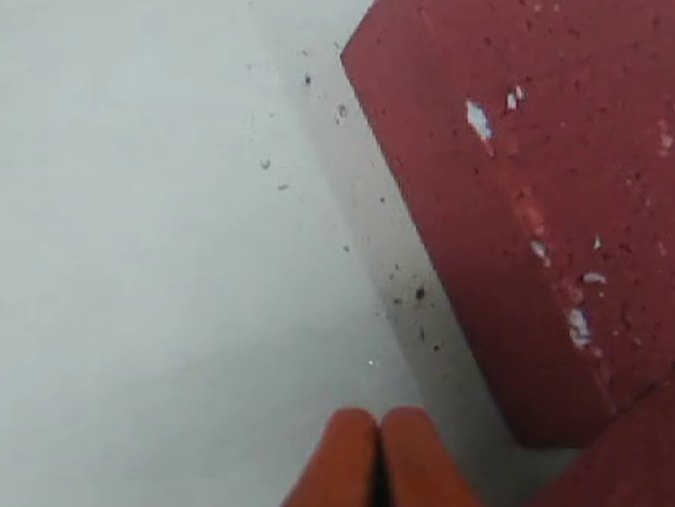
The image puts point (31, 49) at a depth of 19.9 centimetres.
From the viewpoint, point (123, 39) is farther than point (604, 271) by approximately 3.5 centimetres.
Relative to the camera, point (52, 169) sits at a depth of 19.3 centimetres.
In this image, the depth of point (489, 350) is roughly 20.2 centimetres.
